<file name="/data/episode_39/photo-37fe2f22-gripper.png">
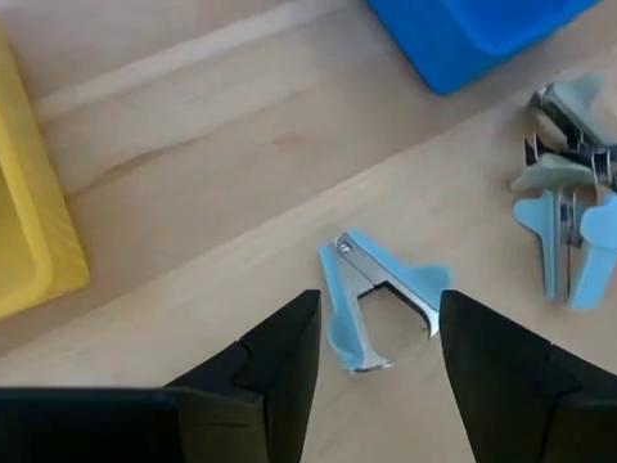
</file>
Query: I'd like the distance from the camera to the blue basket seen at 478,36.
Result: 14.3 centimeters
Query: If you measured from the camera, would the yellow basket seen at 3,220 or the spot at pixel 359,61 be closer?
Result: the yellow basket seen at 3,220
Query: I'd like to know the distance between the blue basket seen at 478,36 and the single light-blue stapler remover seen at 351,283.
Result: 10.2 centimeters
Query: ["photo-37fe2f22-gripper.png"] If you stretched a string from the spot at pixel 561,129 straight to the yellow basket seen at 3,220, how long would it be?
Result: 24.6 centimeters
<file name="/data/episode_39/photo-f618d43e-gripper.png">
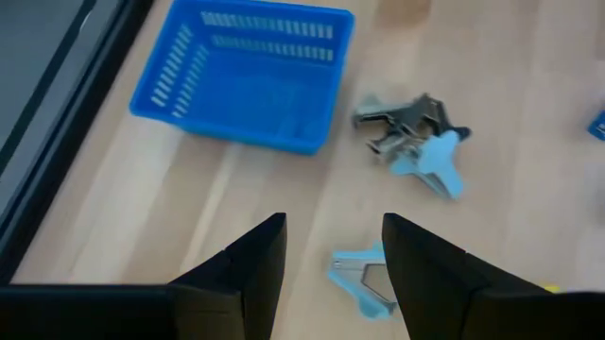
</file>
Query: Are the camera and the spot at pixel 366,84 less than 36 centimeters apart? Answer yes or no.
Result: yes
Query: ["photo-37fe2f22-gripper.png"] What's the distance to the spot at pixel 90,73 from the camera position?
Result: 19.2 centimeters
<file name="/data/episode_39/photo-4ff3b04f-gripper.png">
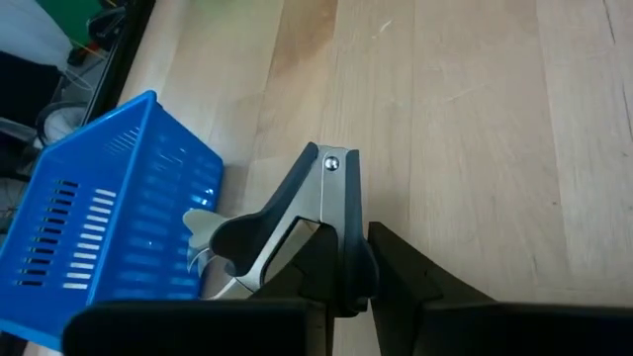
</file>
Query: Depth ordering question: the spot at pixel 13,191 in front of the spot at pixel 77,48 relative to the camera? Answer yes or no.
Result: yes
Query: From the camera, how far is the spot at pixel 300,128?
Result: 16.9 centimeters
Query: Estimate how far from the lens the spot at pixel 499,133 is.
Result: 11.0 centimeters
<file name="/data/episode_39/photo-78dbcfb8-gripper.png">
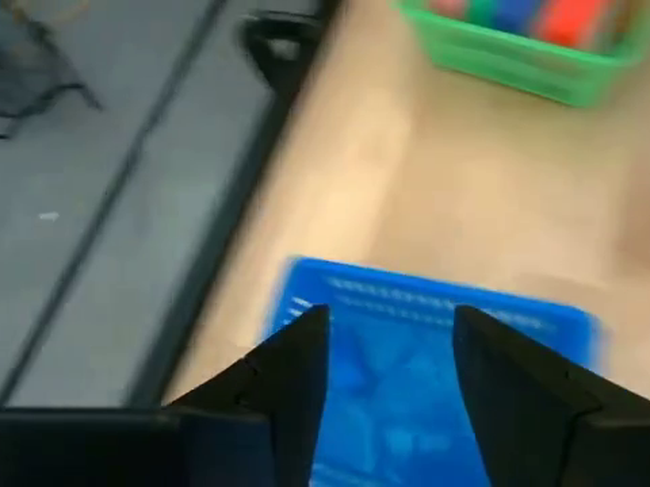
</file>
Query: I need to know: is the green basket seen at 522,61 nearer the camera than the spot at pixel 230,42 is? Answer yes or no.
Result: yes
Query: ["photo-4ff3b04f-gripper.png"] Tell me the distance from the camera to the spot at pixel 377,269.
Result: 8.7 centimeters
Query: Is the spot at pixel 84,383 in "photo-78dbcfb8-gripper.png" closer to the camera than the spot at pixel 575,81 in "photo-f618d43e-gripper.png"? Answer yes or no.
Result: no
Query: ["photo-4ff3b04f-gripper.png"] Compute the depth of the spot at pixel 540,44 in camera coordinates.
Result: 11.2 centimeters
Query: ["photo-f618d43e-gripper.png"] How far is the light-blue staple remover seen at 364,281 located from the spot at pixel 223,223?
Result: 12.3 centimeters
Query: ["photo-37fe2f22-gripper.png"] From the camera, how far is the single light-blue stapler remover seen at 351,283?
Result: 16.4 centimeters
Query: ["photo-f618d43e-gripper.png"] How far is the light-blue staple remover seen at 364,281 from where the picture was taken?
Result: 22.9 centimeters
